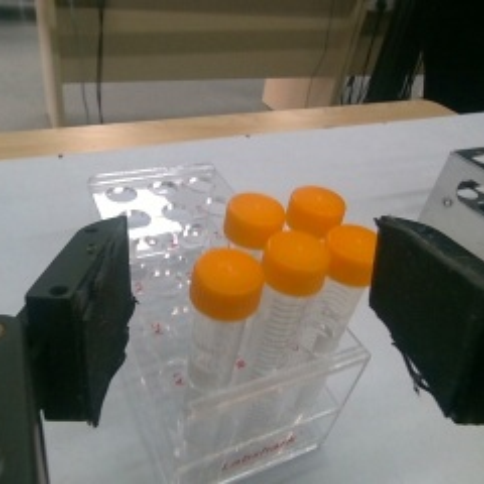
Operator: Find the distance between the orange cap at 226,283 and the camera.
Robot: 12.5 cm.
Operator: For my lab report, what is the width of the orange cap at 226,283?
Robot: 2.0 cm.
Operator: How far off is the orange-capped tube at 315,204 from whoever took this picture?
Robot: 15.9 cm.
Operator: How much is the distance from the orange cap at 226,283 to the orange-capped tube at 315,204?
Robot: 5.4 cm.
